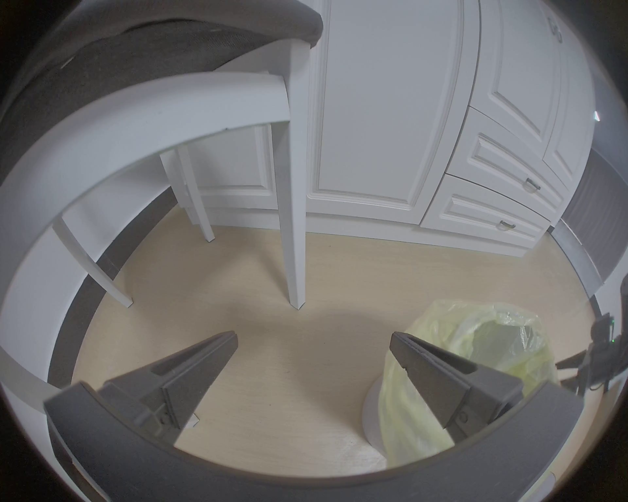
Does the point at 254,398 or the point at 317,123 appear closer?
the point at 254,398

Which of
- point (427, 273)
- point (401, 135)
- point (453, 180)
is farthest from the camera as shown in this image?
point (427, 273)

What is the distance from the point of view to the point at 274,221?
528 mm

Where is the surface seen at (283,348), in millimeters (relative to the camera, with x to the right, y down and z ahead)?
(-59, 193, 308)

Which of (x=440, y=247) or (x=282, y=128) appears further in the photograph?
(x=440, y=247)

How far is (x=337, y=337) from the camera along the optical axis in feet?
1.081

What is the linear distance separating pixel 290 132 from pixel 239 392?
39.8cm

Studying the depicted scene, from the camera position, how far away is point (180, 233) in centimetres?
52.2

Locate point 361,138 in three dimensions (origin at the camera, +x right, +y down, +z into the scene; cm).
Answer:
(10.7, -25.2, 32.6)

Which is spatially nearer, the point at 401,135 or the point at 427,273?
the point at 401,135

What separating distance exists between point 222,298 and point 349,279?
12.71 inches

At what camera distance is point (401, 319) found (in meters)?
0.359

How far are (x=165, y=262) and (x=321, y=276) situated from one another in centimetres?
48.7

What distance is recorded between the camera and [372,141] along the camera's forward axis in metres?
0.327

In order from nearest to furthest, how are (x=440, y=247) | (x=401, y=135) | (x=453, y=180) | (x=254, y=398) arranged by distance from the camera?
(x=254, y=398)
(x=401, y=135)
(x=453, y=180)
(x=440, y=247)

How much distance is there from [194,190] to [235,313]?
336 millimetres

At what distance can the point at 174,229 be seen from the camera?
53.7 cm

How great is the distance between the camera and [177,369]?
0.045 meters

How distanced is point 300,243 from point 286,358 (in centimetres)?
23.0

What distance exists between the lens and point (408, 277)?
1.462 feet

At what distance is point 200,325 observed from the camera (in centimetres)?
32.0

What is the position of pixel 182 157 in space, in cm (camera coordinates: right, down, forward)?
(-31.3, -22.6, 31.0)

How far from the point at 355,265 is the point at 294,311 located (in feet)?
0.696
